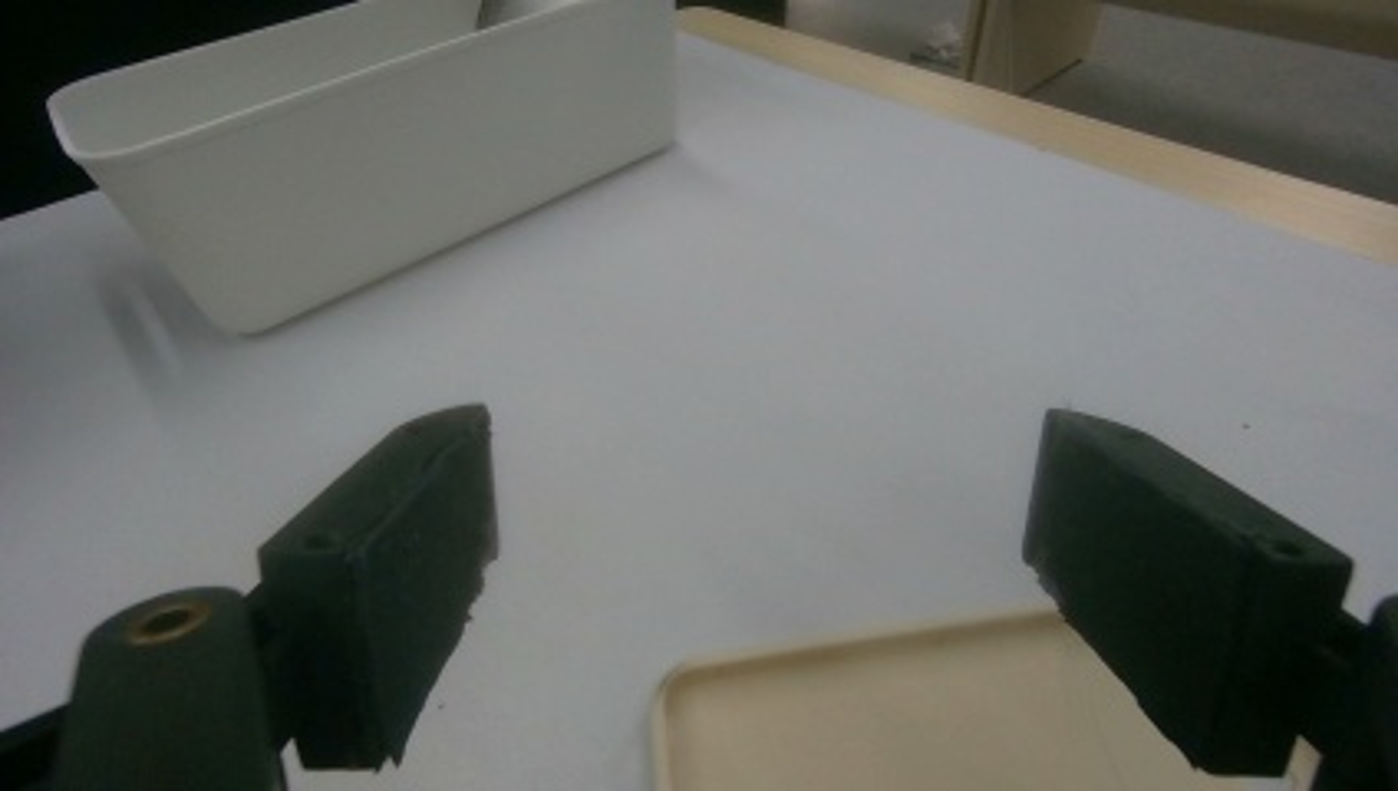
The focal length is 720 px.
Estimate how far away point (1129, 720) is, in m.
0.187
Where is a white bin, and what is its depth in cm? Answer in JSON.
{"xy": [308, 149], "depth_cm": 29.4}
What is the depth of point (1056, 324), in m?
0.295
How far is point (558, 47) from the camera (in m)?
0.339
